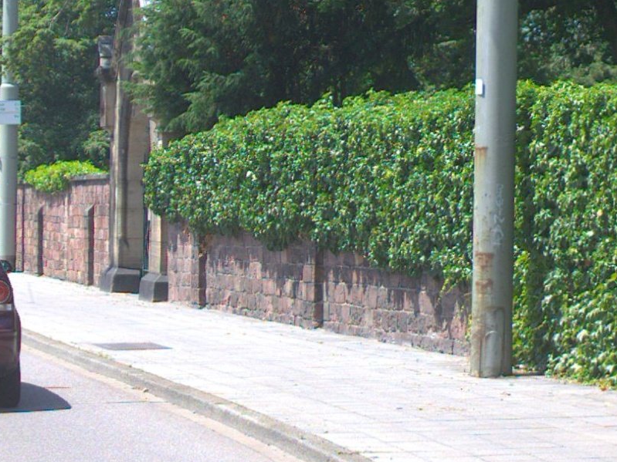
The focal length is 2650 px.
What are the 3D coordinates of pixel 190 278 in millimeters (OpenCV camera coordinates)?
(-1731, 699, 38678)

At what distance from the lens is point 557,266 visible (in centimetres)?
2119

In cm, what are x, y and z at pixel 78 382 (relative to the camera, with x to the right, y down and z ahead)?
(-200, 131, 2300)

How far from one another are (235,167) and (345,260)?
16.7 ft

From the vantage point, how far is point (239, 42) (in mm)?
35566

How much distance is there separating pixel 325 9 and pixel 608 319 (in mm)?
17779

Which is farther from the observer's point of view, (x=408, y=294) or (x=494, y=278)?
(x=408, y=294)

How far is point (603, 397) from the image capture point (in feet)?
63.0

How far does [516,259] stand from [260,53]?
1533 cm

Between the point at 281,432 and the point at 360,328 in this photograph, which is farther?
the point at 360,328

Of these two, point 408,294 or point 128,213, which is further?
point 128,213

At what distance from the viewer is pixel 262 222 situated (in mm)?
32771

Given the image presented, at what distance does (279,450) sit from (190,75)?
20.9 metres

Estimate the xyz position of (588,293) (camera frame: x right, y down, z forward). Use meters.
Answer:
(2.17, 0.48, 20.54)

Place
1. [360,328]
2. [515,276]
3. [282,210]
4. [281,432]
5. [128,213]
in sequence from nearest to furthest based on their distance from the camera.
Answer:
[281,432]
[515,276]
[360,328]
[282,210]
[128,213]

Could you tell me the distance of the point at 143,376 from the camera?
2254cm

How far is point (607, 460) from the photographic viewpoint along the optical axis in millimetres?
14651

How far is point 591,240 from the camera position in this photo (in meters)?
20.2

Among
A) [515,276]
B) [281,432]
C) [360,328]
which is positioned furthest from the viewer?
[360,328]

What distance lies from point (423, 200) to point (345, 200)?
10.6 feet

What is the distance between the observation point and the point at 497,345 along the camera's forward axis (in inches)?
825

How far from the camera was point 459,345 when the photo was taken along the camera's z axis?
24484 millimetres

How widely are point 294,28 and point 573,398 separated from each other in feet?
56.5
